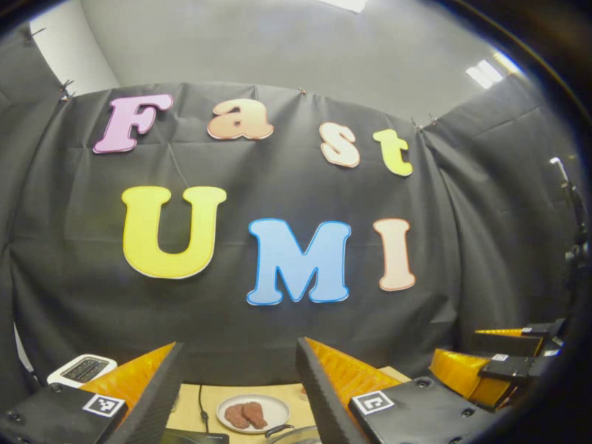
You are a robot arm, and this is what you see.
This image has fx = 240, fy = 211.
Find the distance between the point at pixel (252, 412) and point (353, 119). [m] No need to be exact.
Roughly 1.42 meters
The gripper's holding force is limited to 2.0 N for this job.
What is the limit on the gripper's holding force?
The holding force is limited to 2.0 N.
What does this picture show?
A fisheye view past dark gripper fingers with orange inner faces shows a table with brown food-like pieces on a pale dish, in front of a black curtain bearing colourful letters.
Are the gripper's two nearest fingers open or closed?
Open
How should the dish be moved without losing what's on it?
Keep it level and move it slowly so the pieces don't slide off.
